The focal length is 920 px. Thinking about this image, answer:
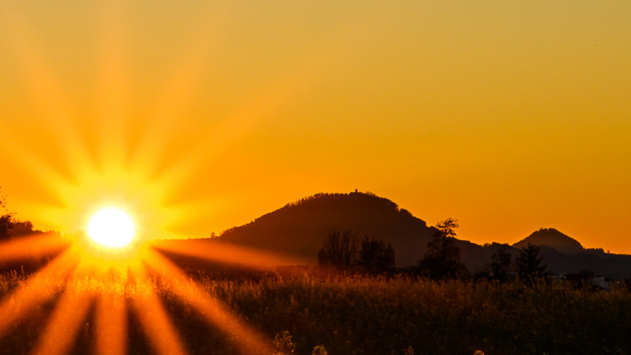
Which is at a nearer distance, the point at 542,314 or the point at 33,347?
the point at 33,347

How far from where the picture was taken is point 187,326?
18.7 meters

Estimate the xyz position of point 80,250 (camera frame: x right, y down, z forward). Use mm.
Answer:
(-13777, 4263, 52862)

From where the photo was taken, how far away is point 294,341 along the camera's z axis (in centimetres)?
1797

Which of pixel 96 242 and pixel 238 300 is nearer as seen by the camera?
pixel 238 300

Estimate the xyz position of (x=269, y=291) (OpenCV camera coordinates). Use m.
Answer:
(-1.15, 2.85, 22.90)

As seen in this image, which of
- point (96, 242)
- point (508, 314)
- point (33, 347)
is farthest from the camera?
point (96, 242)

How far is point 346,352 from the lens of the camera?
17532 mm

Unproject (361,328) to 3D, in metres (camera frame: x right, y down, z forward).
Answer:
(0.94, 3.13, 19.21)

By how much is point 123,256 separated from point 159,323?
104ft

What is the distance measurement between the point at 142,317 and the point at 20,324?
8.18ft

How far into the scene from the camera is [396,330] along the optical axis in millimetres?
19262

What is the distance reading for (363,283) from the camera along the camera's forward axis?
82.8 ft

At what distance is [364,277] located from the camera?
2947cm

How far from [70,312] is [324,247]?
6146 centimetres

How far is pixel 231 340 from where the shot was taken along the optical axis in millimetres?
17819

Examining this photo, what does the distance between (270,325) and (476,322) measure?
176 inches

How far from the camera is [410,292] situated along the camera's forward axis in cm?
2324

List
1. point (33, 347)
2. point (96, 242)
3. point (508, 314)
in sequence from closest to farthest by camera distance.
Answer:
point (33, 347), point (508, 314), point (96, 242)

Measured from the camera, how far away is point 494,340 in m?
19.1

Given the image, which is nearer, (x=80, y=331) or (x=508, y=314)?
(x=80, y=331)

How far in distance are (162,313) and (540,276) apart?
13.1 metres

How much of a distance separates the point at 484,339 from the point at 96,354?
775cm
